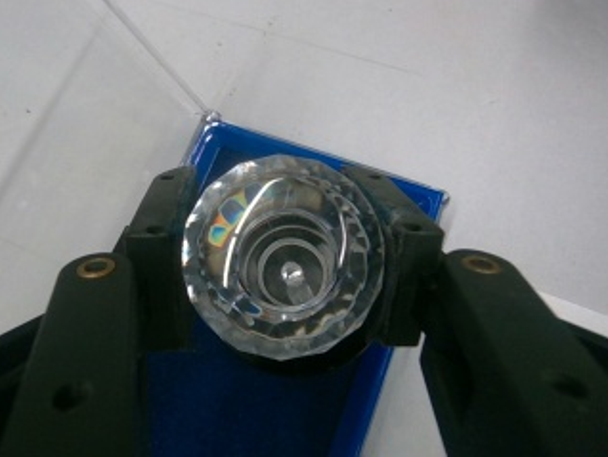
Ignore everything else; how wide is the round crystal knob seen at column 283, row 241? 41 mm
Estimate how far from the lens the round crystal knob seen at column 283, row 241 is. 88 mm
